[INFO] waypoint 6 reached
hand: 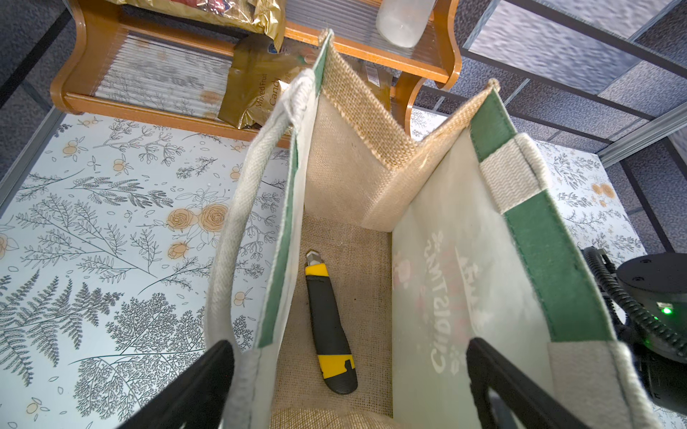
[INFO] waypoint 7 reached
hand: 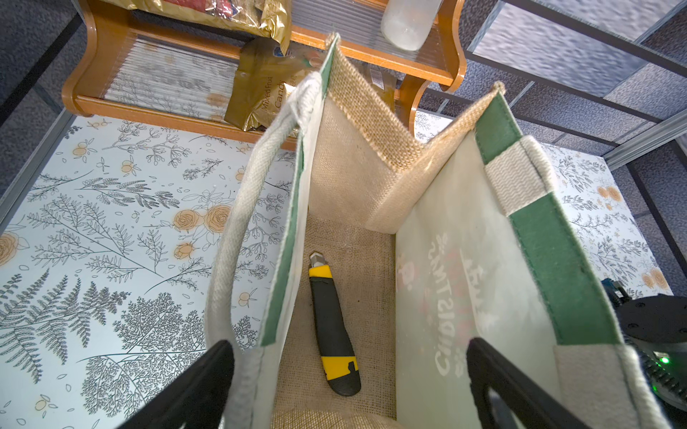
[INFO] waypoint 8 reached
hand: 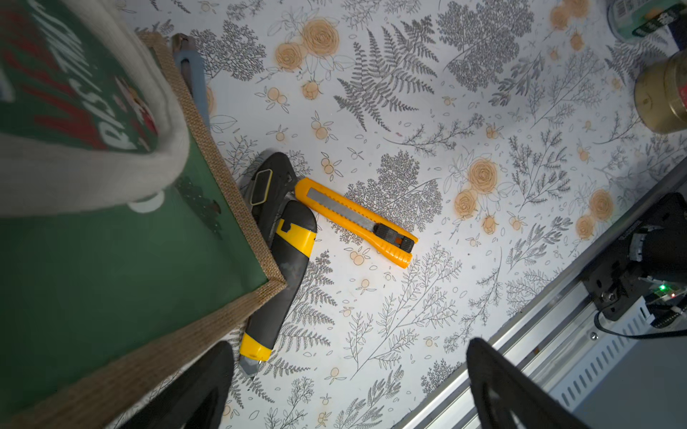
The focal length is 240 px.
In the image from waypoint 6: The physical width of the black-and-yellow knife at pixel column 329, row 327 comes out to 3.3 cm.
